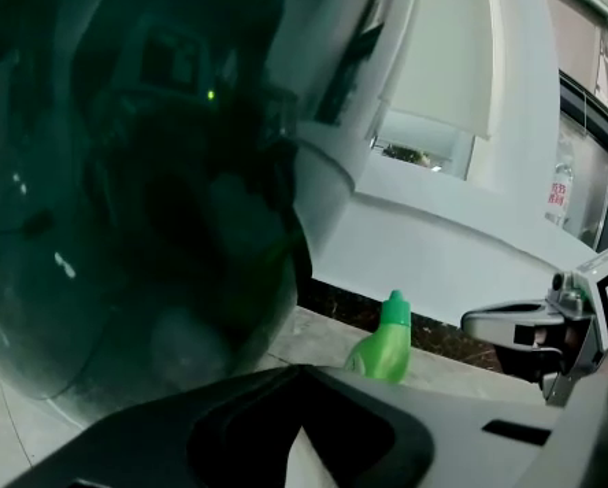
(1) What's farther from the viewpoint: the surface at (315, 302) or the surface at (425, 200)? Tell me briefly.
Solution: The farther one is the surface at (315, 302).
(2) What's the camera's distance to the surface at (447, 125) (millimetres)? Tell me briefly.
Solution: 514 millimetres from the camera.
(3) Not the pixel distance, the real one: how far is the surface at (425, 200) from the surface at (381, 331) (millimetres)? Tell me briefly.
Solution: Estimated: 356 millimetres.
(4) 400 millimetres — is the surface at (304, 298) closer than that to the camera? (yes/no)
Solution: No.
(5) Camera-to-surface at (297, 343) range (millimetres)? Tell me briefly.
Solution: Around 423 millimetres.
